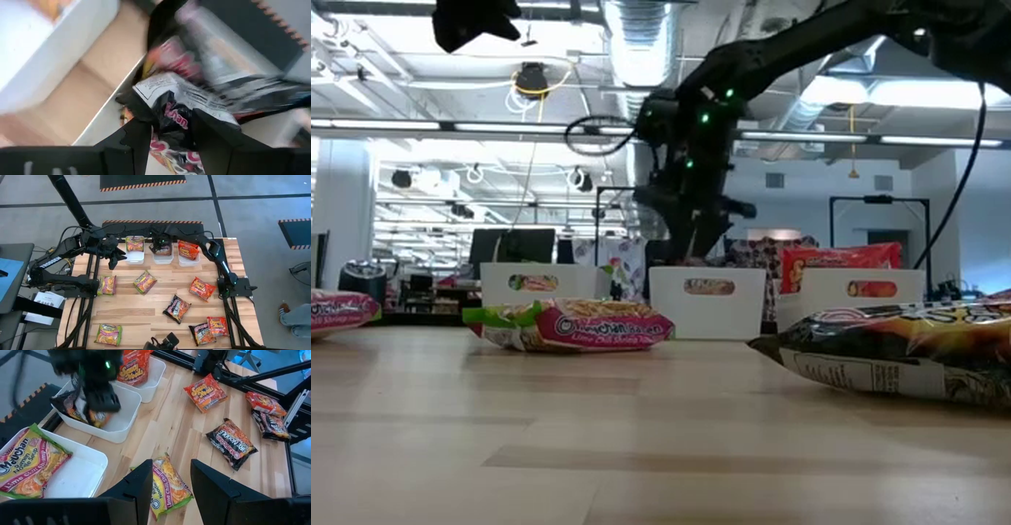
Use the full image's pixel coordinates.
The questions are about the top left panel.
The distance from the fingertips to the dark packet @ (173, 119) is 0.8 in.
